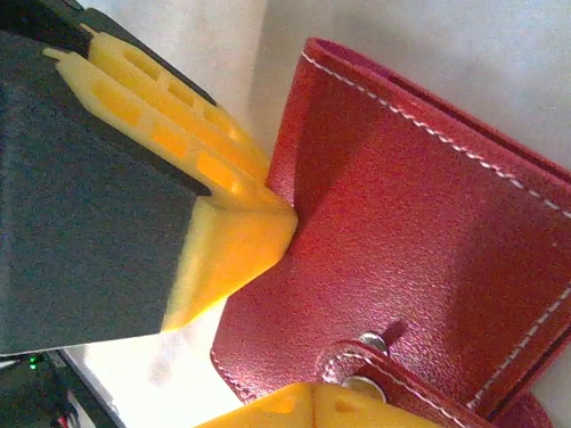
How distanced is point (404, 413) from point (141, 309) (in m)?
0.056

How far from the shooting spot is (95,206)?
0.081 meters

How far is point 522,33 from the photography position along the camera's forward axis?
0.079 m

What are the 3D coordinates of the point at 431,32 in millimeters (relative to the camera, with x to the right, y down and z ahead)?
(30, -37, 91)

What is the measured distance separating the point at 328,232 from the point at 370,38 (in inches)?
1.77

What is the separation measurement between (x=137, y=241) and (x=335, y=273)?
0.147 feet

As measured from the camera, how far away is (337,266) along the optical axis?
0.342 ft

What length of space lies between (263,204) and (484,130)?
0.158ft

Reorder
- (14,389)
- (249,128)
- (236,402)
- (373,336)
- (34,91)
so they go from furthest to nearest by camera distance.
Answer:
(14,389)
(236,402)
(249,128)
(373,336)
(34,91)

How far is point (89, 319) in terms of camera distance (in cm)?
9.3

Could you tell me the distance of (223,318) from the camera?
0.140 metres

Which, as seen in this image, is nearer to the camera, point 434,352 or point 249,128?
point 434,352

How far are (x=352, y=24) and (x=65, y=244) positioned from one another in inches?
3.05

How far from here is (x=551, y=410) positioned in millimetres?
85

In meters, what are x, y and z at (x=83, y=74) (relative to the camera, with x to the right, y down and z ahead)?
(-0.038, -0.026, 0.087)

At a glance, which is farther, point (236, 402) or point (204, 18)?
point (236, 402)

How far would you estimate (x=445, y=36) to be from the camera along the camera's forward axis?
0.292ft

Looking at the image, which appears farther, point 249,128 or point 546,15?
point 249,128

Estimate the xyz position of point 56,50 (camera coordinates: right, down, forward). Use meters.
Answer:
(-0.043, -0.031, 0.088)

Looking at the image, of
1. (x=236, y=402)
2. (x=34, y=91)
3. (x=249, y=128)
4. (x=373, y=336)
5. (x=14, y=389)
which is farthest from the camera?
(x=14, y=389)

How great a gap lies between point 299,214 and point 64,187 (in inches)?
2.07

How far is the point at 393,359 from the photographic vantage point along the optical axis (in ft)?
0.315

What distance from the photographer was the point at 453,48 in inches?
3.48
